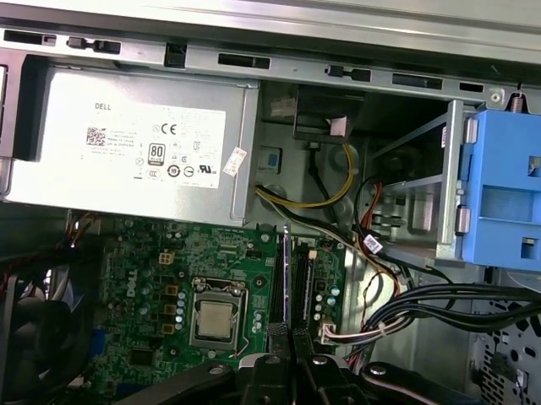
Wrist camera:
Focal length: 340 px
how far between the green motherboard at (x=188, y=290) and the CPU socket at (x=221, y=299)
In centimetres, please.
3.2 centimetres
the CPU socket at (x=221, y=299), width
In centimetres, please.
5.0 centimetres
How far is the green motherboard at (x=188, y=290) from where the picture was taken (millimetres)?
319 millimetres
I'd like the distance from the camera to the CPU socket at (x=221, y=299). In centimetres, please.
31.6 centimetres
